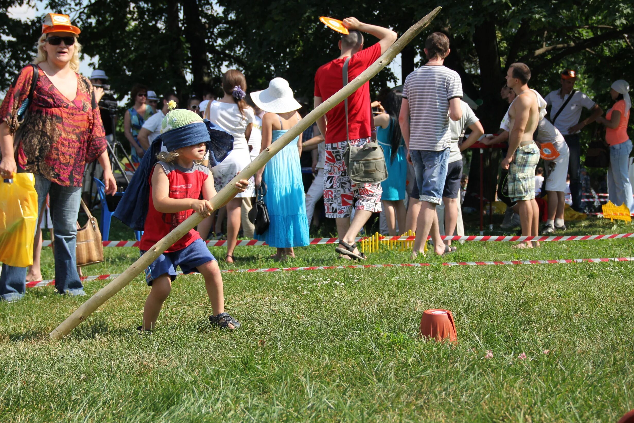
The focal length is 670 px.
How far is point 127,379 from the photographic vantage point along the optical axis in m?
2.94

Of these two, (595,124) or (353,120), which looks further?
(595,124)

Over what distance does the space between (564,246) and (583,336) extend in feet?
14.8

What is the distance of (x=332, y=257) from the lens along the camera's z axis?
680 centimetres

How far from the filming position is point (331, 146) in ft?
22.0

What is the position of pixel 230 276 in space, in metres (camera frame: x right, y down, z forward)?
(-0.74, 0.55, 5.68)

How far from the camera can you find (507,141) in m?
9.92

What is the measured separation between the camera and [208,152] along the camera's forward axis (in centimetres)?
445

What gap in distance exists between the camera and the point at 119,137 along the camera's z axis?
20320 mm

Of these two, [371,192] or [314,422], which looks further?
[371,192]

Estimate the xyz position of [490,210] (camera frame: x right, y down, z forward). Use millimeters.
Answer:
(2837, -11, 10939)

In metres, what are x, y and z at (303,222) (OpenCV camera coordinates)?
(-0.15, 0.11, 7.14)

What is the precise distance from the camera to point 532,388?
8.66 ft

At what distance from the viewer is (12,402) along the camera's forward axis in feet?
8.97

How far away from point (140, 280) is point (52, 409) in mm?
3351

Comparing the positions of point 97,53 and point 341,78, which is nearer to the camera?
point 341,78

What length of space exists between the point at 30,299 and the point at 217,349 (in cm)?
244

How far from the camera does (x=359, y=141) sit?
6525 millimetres

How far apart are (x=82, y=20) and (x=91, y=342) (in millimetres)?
15985

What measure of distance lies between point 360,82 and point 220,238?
633 centimetres

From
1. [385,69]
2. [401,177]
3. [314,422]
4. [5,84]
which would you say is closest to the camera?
[314,422]

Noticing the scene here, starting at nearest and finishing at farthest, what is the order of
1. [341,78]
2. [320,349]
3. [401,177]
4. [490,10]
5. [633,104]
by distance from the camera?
[320,349] → [341,78] → [401,177] → [490,10] → [633,104]

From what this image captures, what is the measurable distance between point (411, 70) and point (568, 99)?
13.5 ft
